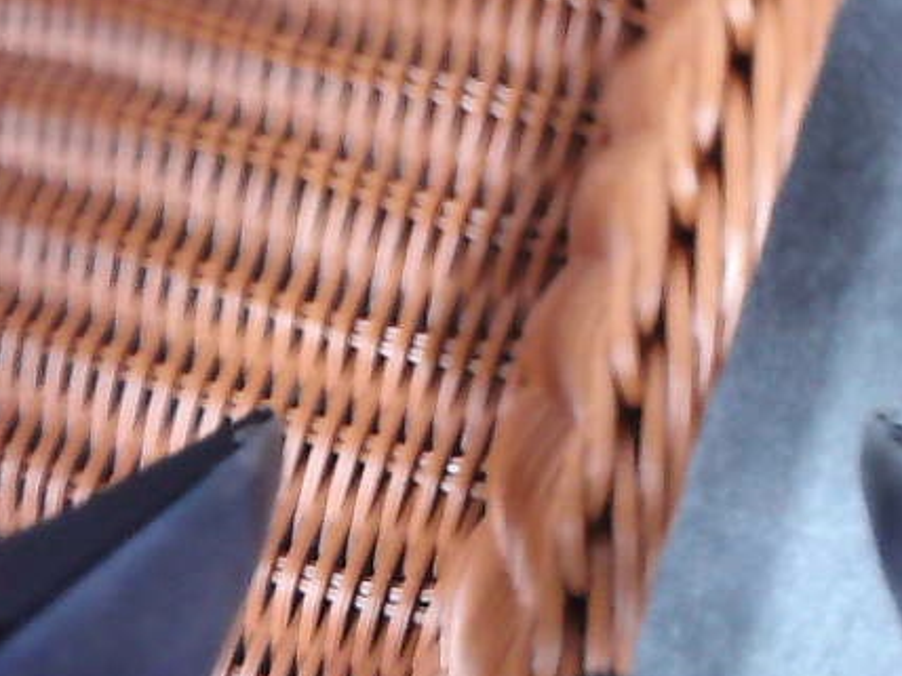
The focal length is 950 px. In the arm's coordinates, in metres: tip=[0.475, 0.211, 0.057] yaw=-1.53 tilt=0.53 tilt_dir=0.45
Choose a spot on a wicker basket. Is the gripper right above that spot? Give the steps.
Wicker basket: pixel (359, 104)
Where the gripper would land: (589, 433)
Error right in the picture ≈ -0.047 m
Error up in the picture ≈ 0.055 m
Picture right, in the arm's axes = (cos(yaw), sin(yaw)) = (cos(-1.53), sin(-1.53)) = (0.041, -0.999)
Picture up, in the arm's axes = (-sin(yaw), cos(yaw)) = (0.999, 0.041)
Move = error right × picture right + error up × picture up = -0.047 × (0.041, -0.999) + 0.055 × (0.999, 0.041) = (0.053, 0.049) m
Target = tip + move = (0.475, 0.211) + (0.053, 0.049) = (0.528, 0.260) m
Length of the move = √(0.053² + 0.049²) = 0.072 m
Lined up (within 0.02 m)? 0.072 ≥ 0.02, so no
